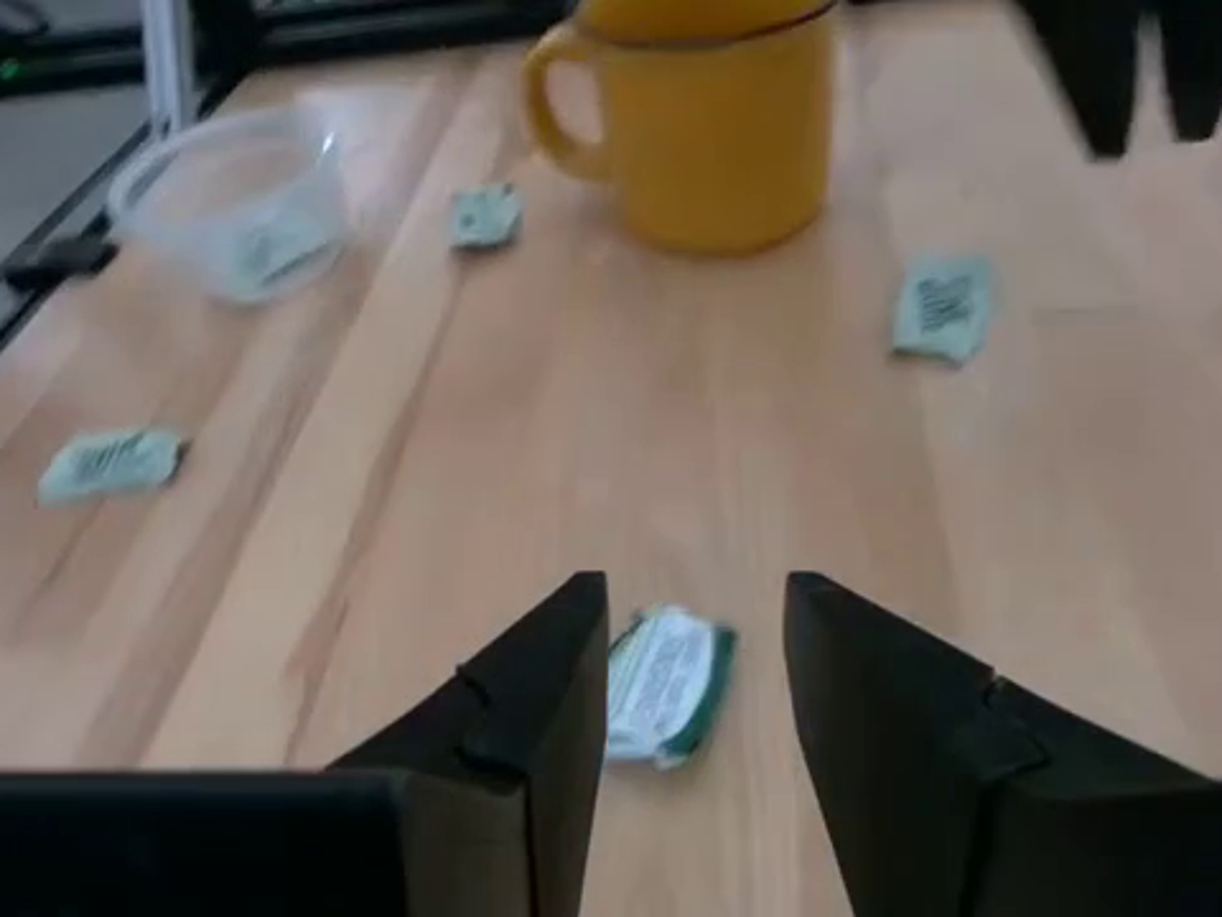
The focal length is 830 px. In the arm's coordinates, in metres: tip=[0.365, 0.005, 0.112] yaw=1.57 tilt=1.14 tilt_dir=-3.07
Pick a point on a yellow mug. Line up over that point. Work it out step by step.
Yellow mug: pixel (706, 156)
Spot straight below the gripper: (732, 896)
Offset right in the picture ≈ 0.018 m, after correcting for the viewing angle (in raw pixels, the point is left of the landing spot)
Offset up in the picture ≈ 0.250 m
Picture right, in the arm's axes = (cos(yaw), sin(yaw)) = (cos(1.57), sin(1.57)) = (0.001, 1.000)
Picture up, in the arm's axes = (-sin(yaw), cos(yaw)) = (-1.000, 0.001)
Move = offset right × picture right + offset up × picture up = 0.018 × (0.001, 1.000) + 0.250 × (-1.000, 0.001) = (-0.250, 0.018) m
Target = tip + move = (0.365, 0.005) + (-0.250, 0.018) = (0.115, 0.023) m
Distance to move = √((-0.250)² + 0.018²) = 0.251 m
Lined up already (within 0.02 m)? 0.251 ≥ 0.02, so no
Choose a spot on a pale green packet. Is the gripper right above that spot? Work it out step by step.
Pale green packet: pixel (673, 650)
Spot straight below the gripper: (732, 896)
Offset right in the picture ≈ -0.010 m
Offset up in the picture ≈ 0.062 m
Picture right, in the arm's axes = (cos(yaw), sin(yaw)) = (cos(1.57), sin(1.57)) = (0.001, 1.000)
Picture up, in the arm's axes = (-sin(yaw), cos(yaw)) = (-1.000, 0.001)
Move = offset right × picture right + offset up × picture up = -0.010 × (0.001, 1.000) + 0.062 × (-1.000, 0.001) = (-0.062, -0.010) m
Target = tip + move = (0.365, 0.005) + (-0.062, -0.010) = (0.303, -0.005) m
Distance to move = √((-0.062)² + (-0.010)²) = 0.063 m
Lined up (within 0.02 m)? 0.063 ≥ 0.02, so no
